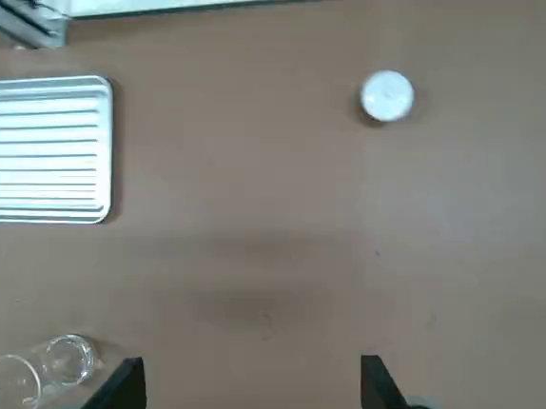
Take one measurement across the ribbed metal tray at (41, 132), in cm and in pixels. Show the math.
Physical size ≈ 19.7 cm
Opposite edges: (41, 79), (41, 222)
Size in the image = 222 - 79 = 143 px
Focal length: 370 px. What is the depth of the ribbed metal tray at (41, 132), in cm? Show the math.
Distance from the camera = focal length · physical size / size in the image = 370 · 19.7 / 143 = 51.0 cm
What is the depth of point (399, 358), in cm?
43.1
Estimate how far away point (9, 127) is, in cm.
52.2
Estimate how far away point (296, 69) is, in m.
0.445
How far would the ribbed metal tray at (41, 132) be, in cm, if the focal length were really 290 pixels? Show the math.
Distance from the camera = focal length · physical size / size in the image = 290 · 19.7 / 143 = 40.0 cm
